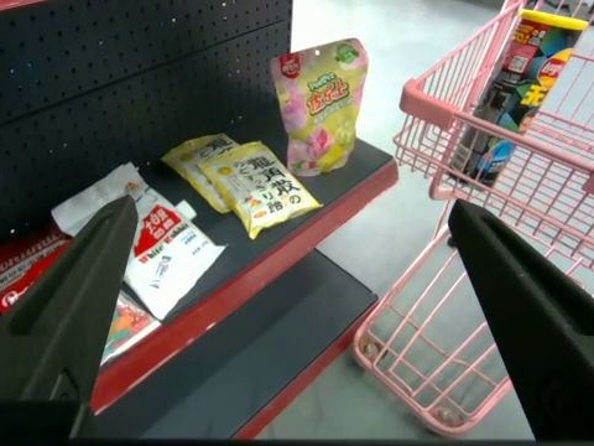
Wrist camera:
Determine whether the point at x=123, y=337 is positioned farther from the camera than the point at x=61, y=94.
No.
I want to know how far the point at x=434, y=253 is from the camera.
1.184 m from the camera.
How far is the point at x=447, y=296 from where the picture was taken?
Somewhere near 1.080 m.
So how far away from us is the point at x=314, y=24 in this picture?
Roughly 2.803 m.
